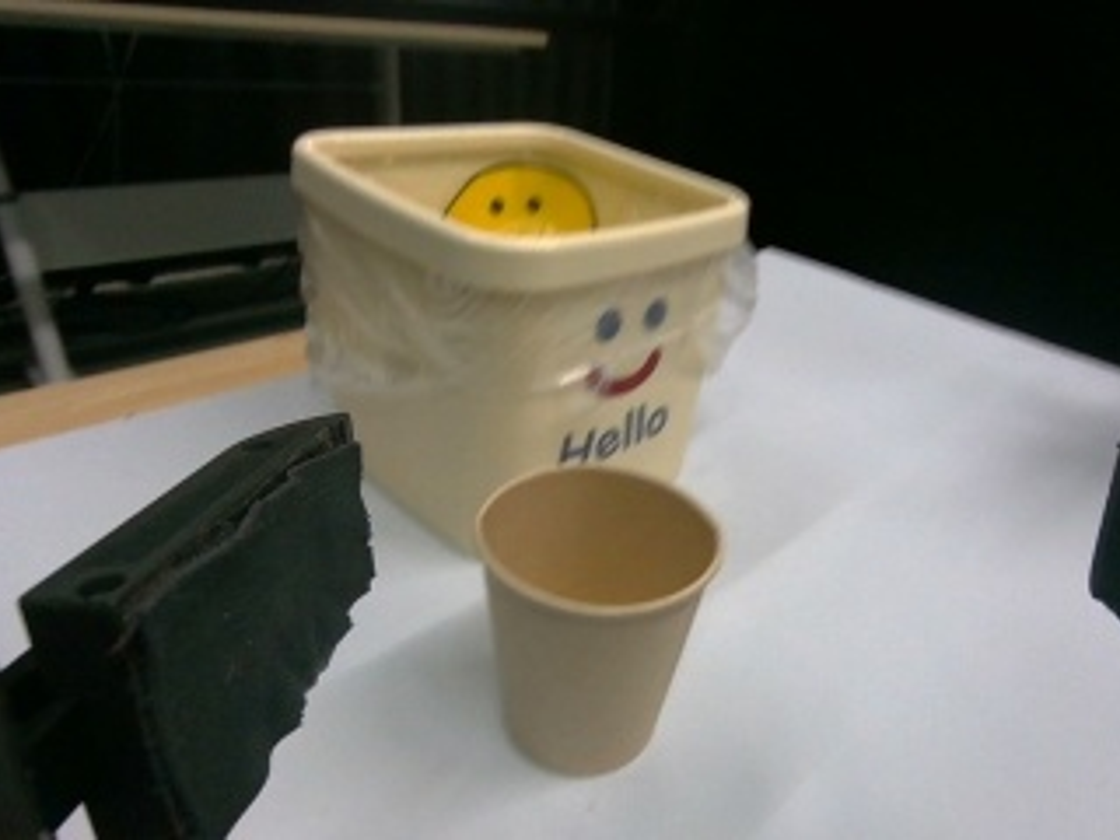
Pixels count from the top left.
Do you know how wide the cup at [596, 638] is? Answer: About 58mm across.
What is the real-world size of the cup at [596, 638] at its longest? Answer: It comes to about 101mm.
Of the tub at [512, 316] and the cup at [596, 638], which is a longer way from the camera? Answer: The tub lies farther out.
